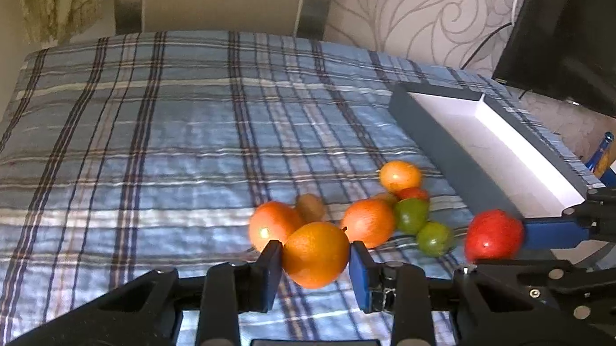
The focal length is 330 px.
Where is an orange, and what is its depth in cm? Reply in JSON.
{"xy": [316, 255], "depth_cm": 14.0}
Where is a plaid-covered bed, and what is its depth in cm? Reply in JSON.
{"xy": [139, 141], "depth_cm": 28.7}
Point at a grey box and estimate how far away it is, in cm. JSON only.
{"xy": [433, 141], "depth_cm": 34.6}
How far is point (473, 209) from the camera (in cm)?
29.4
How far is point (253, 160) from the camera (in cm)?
30.0
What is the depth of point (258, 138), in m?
0.326
